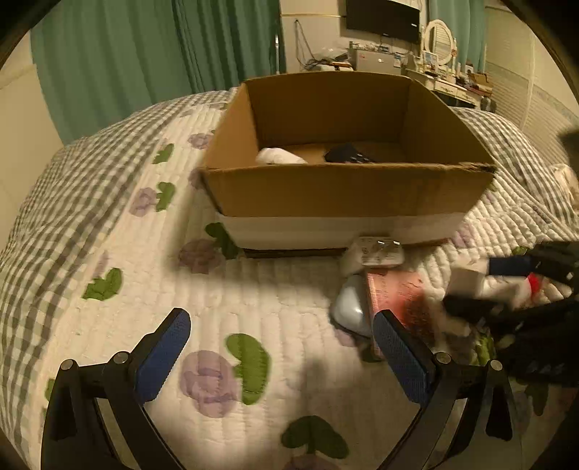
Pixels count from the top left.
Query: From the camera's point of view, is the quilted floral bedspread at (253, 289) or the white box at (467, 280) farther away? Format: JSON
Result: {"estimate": "quilted floral bedspread"}
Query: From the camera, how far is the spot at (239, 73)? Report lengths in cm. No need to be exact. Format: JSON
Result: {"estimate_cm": 159}
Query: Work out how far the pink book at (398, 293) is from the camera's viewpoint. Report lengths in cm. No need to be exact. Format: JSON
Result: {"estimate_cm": 15}
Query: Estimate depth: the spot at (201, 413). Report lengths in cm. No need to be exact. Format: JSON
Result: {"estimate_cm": 11}
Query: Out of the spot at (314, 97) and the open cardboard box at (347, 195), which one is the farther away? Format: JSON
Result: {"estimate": "spot at (314, 97)"}
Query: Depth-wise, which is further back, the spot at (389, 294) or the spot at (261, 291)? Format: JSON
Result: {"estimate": "spot at (261, 291)"}
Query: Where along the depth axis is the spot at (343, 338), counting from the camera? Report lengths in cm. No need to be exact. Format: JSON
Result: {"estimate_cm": 15}
